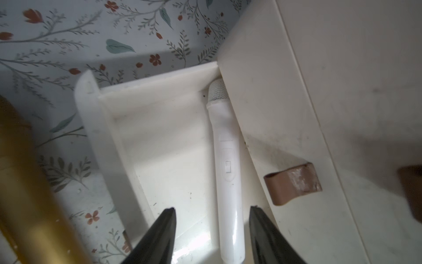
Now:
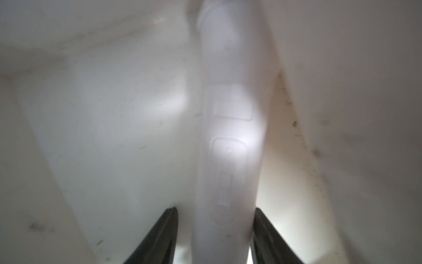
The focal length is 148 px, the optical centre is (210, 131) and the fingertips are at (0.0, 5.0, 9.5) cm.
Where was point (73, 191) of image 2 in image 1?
[142, 176]
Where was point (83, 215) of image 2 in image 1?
[147, 189]
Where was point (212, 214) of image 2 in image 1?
[225, 178]
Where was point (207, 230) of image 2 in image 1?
[224, 184]
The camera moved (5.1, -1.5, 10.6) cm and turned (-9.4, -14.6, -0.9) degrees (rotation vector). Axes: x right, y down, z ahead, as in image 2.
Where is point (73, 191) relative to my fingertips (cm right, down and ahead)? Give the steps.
Same point in image 1: (142, 176)
Lens distortion: small
Without the rotation = (142, 176) rotated by (9.4, 14.6, 0.9) degrees = (185, 147)
Disparity in x = 185 - 73 = 112 px
Pixels from centre = 185 - 210 = -25 px
Depth = (focal length * move right - pixels from centre * move ahead) / disparity = (148 * 5.1 - (-25) * 10.6) / 112 = (754.8 - (-265)) / 112 = 1019.8 / 112 = 9.1 cm
Right of the camera ~ -8.5 cm
Down from the camera ~ 3.4 cm
Offset = (right, down, depth) - fingertips = (-8.5, 3.4, 9.1) - (0.0, 5.0, 9.5) = (-8.5, -1.6, -0.4) cm
Is that point where the fingertips would close? no
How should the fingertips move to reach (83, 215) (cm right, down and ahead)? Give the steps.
Same point in image 1: (147, 189)
Lens distortion: small
Without the rotation = (147, 189) rotated by (9.4, 14.6, 0.9) degrees = (189, 159)
Disparity in x = 189 - 83 = 106 px
Pixels from centre = 189 - 210 = -21 px
Depth = (focal length * move right - pixels from centre * move ahead) / disparity = (148 * 5.1 - (-21) * 10.6) / 106 = (754.8 - (-222.6)) / 106 = 977.4 / 106 = 9.2 cm
Right of the camera ~ -8.0 cm
Down from the camera ~ 4.9 cm
Offset = (right, down, depth) - fingertips = (-8.0, 4.9, 9.2) - (0.0, 5.0, 9.5) = (-8.0, -0.1, -0.3) cm
Is that point where the fingertips would close? no
